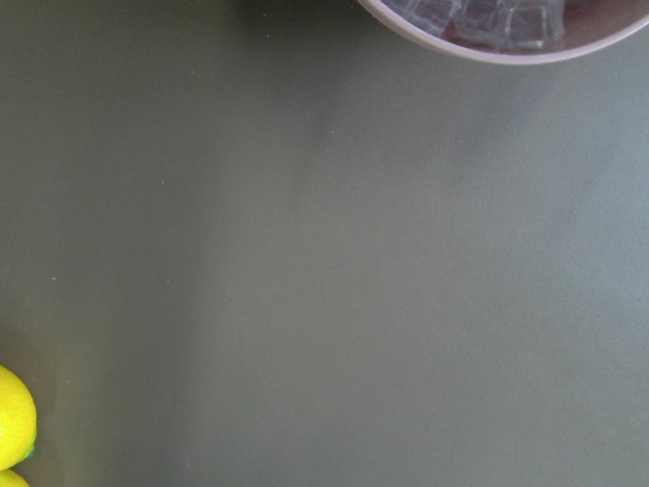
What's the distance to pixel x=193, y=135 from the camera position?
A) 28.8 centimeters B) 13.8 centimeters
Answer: A)
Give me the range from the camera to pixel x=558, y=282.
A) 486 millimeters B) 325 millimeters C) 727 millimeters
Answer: B)
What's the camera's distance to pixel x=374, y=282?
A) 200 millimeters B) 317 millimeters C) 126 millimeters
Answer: B)
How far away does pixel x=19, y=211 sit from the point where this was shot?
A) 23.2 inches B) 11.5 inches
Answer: B)
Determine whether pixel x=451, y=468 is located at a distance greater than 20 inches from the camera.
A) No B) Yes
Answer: A)
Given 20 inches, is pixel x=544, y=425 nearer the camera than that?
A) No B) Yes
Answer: B)
